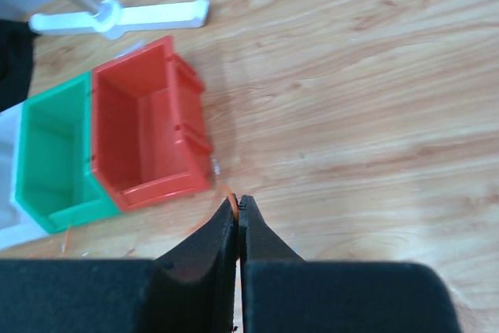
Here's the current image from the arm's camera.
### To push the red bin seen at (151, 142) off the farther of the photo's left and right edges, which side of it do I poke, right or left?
Left

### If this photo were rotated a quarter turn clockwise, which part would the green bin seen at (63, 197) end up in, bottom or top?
Top

